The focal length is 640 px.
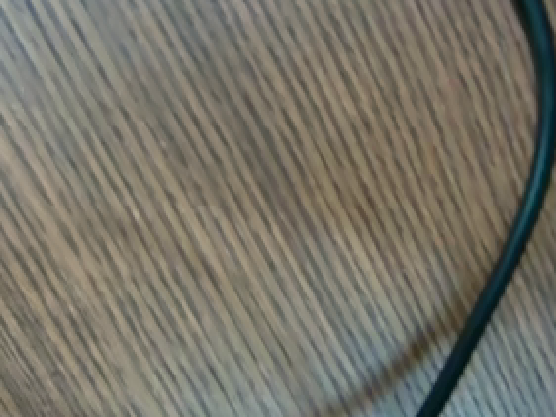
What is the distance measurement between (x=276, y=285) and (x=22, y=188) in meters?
0.051

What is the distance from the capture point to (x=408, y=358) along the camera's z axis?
12.1 cm

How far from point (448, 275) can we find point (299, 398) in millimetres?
37

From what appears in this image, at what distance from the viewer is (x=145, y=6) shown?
10.9cm

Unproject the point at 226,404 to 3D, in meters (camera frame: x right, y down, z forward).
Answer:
(-0.010, 0.039, 0.126)

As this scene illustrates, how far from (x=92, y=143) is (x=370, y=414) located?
0.242 ft

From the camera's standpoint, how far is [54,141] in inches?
4.57

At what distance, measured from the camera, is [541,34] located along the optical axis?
0.340 ft

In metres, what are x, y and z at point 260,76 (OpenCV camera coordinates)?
(-0.003, -0.022, 0.111)

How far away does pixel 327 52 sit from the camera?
10.9 centimetres

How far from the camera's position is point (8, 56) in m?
0.113

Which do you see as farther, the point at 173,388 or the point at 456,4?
the point at 173,388

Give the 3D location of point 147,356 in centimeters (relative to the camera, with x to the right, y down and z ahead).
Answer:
(-2.6, 3.0, 12.5)

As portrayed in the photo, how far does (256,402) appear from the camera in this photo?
0.125 m

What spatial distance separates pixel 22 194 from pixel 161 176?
0.027 m

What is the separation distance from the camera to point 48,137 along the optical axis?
0.381 feet

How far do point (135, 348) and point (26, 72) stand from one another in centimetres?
5.6

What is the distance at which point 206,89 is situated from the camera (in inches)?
4.40
